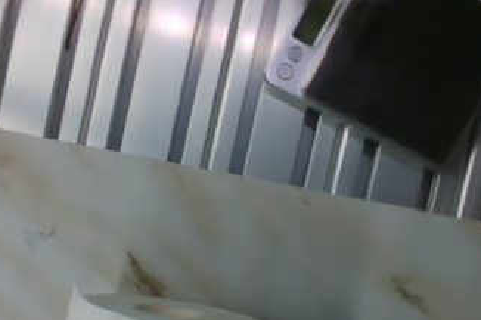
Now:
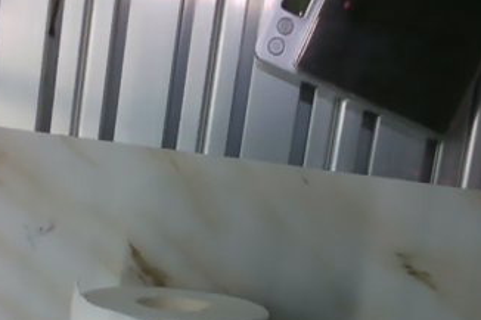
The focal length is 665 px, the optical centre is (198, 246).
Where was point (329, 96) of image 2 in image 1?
[333, 123]
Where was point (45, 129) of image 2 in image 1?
[53, 136]
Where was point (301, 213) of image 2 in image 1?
[300, 233]
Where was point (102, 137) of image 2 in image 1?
[109, 148]
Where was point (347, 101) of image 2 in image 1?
[350, 128]
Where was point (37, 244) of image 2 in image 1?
[37, 248]
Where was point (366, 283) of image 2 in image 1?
[360, 306]
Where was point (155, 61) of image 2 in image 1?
[166, 77]
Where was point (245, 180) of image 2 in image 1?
[247, 198]
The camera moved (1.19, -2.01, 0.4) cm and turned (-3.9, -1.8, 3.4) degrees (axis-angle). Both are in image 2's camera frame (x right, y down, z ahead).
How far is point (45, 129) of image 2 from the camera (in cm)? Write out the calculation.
Match in image 1: (53, 136)
Lens distortion: small
Corrected for the turn = (53, 136) rotated by (3.9, 1.8, -3.4) degrees = (65, 98)
Disparity in y = 98 - 129 = -31 px
Pixels from centre = 98 - 246 = -148 px
Depth = (focal length · move down - pixels from centre · move ahead) / disparity = (665 · (-2.01) - (-148) · 0.4) / (-31) = (-1336.65 - (-59.2)) / (-31) = -1277.45 / (-31) = 41.2 cm
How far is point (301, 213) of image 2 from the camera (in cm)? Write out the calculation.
Match in image 1: (300, 233)
Lens distortion: small
Corrected for the turn = (300, 233) rotated by (3.9, 1.8, -3.4) degrees = (320, 181)
Disparity in y = 181 - 213 = -32 px
Pixels from centre = 181 - 246 = -65 px
Depth = (focal length · move down - pixels from centre · move ahead) / disparity = (665 · (-2.01) - (-65) · 0.4) / (-32) = (-1336.65 - (-26)) / (-32) = -1310.65 / (-32) = 41.0 cm
